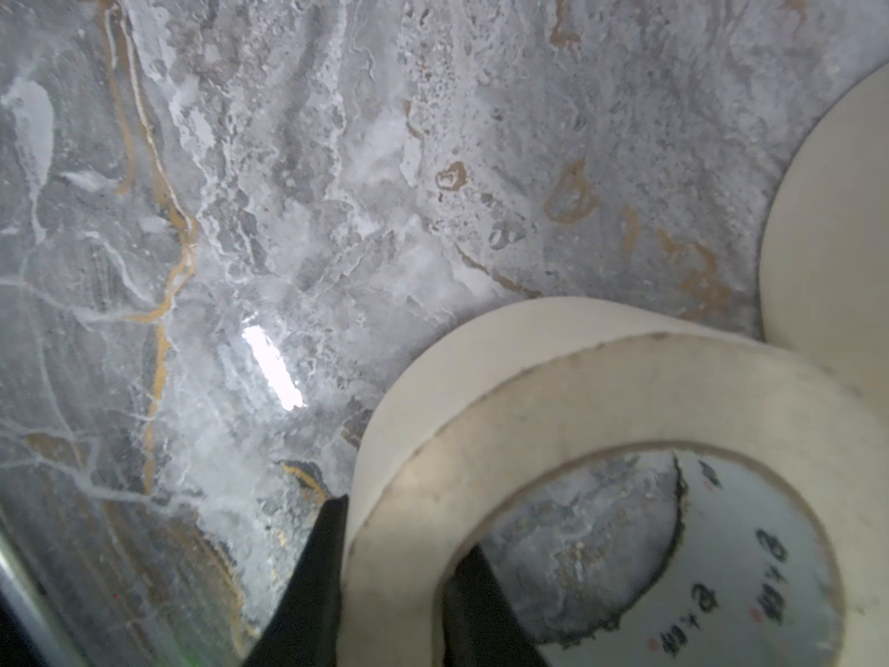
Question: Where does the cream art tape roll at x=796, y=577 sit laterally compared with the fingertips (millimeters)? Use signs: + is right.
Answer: 83

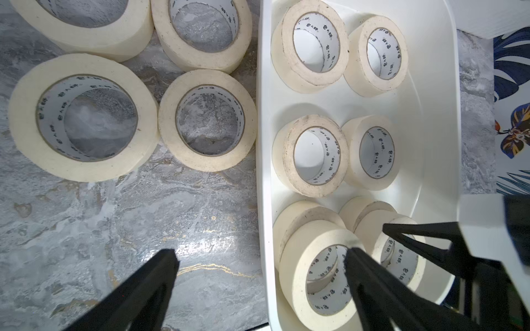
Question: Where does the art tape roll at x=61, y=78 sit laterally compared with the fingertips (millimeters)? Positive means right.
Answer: -189

